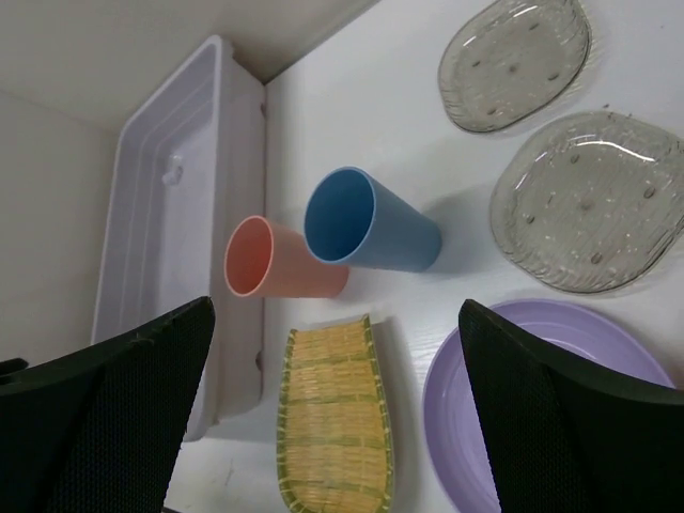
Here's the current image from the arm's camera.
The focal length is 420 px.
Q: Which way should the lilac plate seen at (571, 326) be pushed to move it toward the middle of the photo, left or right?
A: Left.
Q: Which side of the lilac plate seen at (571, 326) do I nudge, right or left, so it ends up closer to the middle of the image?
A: Right.
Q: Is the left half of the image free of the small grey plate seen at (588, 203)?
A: Yes.
